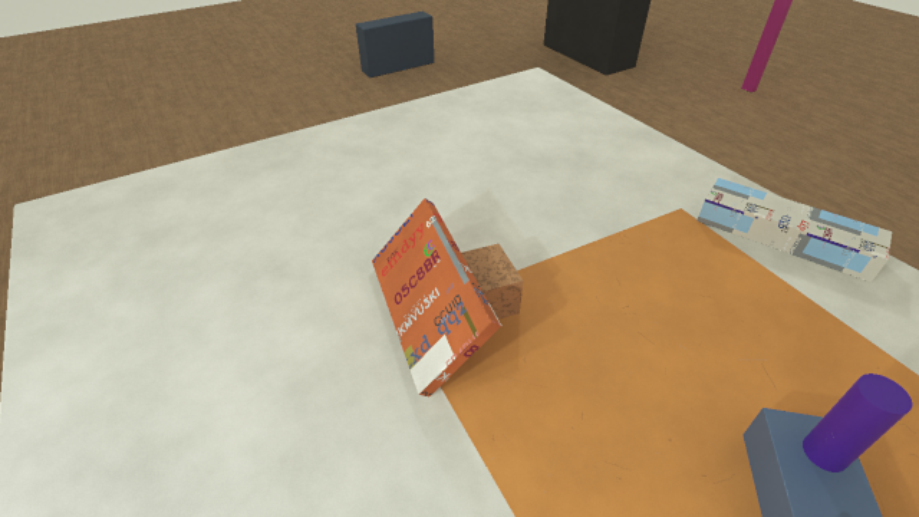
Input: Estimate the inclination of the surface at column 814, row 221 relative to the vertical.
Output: 90°.
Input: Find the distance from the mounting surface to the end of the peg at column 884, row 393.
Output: 0.059 m.
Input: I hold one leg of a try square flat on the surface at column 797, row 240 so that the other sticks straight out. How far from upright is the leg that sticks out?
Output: 90°.
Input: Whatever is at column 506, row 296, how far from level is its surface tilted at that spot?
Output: 90°.
